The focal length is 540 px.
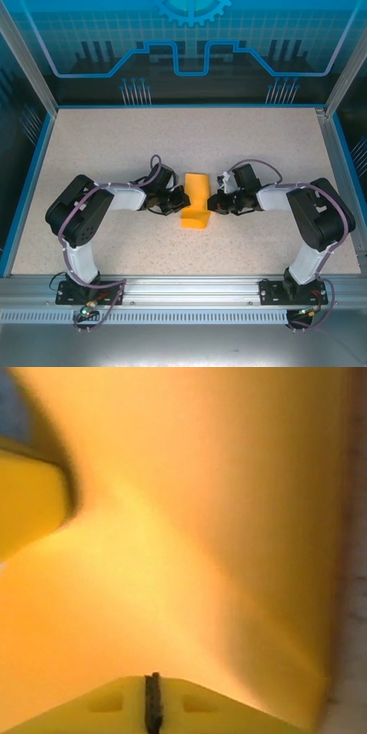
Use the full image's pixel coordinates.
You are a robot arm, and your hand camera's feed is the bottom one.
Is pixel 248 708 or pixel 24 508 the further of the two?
pixel 24 508

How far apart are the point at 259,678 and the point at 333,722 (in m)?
0.01

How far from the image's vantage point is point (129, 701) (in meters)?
0.08

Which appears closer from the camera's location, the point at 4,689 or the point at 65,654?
the point at 65,654

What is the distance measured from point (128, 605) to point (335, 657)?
53mm

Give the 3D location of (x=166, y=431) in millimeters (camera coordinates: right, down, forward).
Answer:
(-3, -23, 101)

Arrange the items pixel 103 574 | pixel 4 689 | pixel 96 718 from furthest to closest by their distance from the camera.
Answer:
pixel 4 689 → pixel 103 574 → pixel 96 718

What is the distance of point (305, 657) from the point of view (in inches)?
3.57

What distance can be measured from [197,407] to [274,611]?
1.48 inches

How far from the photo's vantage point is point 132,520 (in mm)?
116

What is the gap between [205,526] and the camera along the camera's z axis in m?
0.10

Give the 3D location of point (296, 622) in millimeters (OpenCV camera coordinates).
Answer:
(18, 12, 90)

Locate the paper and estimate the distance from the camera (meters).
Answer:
(189, 377), 0.094 meters

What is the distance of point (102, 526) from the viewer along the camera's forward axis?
4.93 inches

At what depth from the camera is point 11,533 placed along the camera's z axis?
4.68 inches

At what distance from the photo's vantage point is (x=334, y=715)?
89mm

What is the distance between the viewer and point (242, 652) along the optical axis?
10.1 cm

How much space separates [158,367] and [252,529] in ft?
0.12
